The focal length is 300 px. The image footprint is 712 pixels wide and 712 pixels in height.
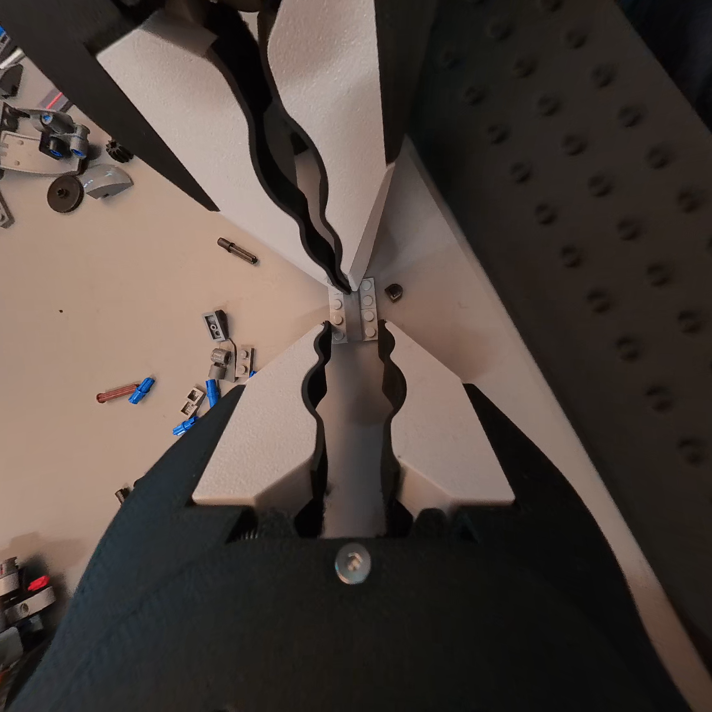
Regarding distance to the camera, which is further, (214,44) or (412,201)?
(412,201)

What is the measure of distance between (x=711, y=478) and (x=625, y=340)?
0.190 feet

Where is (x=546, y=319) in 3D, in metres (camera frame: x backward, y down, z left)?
(-0.130, -0.016, -0.083)

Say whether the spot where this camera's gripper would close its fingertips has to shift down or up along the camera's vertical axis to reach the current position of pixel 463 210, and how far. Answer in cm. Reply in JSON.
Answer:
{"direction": "up", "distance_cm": 5.5}

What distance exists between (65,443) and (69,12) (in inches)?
7.88

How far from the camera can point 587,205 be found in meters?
0.125

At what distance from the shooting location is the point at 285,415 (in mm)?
83

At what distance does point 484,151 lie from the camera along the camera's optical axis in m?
0.134

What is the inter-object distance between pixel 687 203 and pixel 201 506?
19.6cm

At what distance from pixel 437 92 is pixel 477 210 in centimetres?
5.9

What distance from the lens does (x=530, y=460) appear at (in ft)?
0.231

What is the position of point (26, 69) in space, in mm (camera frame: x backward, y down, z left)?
(-202, -194, 223)

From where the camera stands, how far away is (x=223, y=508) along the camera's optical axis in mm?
62

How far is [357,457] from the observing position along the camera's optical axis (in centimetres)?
15.1

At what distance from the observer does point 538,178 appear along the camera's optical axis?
0.130 metres

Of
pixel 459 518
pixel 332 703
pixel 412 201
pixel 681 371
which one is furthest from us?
pixel 412 201

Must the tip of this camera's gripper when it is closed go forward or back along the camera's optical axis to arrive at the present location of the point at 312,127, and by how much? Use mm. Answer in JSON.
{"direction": "back", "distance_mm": 73}

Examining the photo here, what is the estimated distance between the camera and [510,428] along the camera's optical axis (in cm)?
7.9

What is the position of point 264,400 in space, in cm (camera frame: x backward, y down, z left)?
(-8.8, 1.3, 2.7)

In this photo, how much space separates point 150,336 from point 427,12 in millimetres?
183

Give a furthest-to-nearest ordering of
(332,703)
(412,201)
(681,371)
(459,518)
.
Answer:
(412,201), (681,371), (459,518), (332,703)

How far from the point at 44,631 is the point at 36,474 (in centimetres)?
8.3

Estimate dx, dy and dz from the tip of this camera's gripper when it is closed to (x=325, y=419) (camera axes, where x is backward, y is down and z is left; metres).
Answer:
(-0.003, 0.048, 0.016)

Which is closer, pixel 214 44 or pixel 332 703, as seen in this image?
pixel 332 703

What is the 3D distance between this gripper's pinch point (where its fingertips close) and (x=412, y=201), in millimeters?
72

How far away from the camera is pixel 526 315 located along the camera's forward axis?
5.36 inches

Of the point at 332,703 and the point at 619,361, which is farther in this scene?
the point at 619,361
